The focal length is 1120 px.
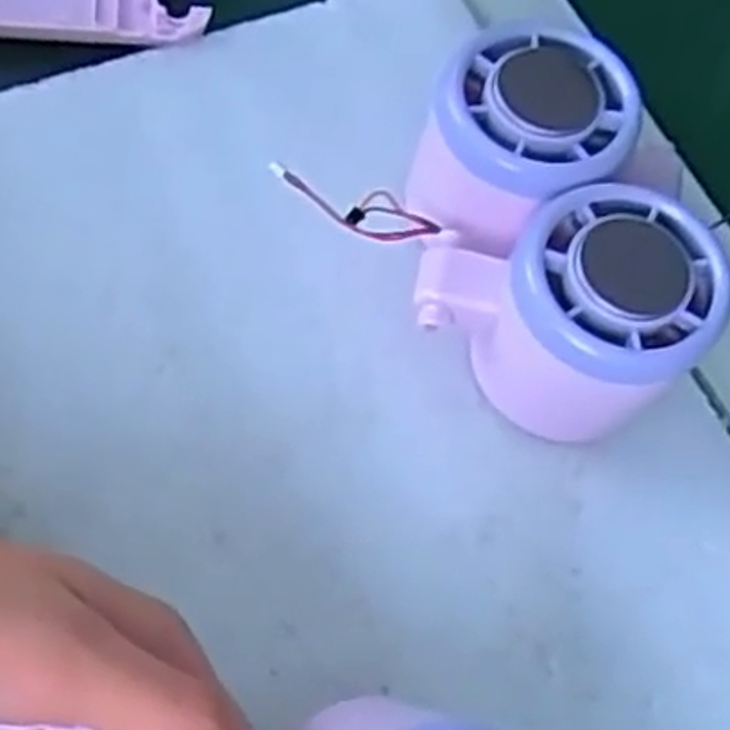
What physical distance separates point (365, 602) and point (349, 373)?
6.6cm

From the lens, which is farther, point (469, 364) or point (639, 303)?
point (469, 364)

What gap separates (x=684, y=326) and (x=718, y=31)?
0.714 metres

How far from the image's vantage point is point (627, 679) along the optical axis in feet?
1.023

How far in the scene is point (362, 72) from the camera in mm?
360

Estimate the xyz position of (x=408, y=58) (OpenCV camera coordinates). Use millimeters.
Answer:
(12, -93, 355)

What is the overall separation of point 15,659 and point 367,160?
0.181m

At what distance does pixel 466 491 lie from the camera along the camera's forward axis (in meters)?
0.327

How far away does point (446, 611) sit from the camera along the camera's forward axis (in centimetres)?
31.1

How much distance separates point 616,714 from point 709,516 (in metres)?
0.067

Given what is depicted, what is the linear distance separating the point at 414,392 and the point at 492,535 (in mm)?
47

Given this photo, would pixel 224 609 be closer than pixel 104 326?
Yes

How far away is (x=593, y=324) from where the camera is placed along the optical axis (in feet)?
0.972

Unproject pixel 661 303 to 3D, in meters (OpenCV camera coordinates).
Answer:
(0.074, -0.015, 0.299)

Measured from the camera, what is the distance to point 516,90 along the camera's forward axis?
322mm

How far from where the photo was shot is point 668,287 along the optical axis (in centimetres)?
30.3

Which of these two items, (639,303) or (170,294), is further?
(170,294)

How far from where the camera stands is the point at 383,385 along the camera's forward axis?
33.0 centimetres

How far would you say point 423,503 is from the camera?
32.3 cm

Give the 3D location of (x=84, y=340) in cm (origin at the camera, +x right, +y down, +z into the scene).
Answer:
(-8.5, -0.7, 33.1)

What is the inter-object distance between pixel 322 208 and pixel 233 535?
9.8 centimetres
